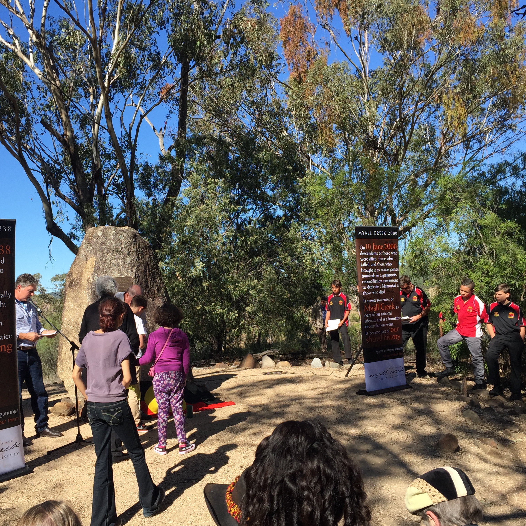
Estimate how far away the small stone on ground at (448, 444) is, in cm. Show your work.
Edges: (435, 444), (458, 444)
Physical size ≈ 25.0 cm
Size in pixels = 458 - 435 = 23 px
Focal length ≈ 490 px
Distance = focal length * physical size / size in pixels = 490 * 25.0 / 23 = 532.6 cm
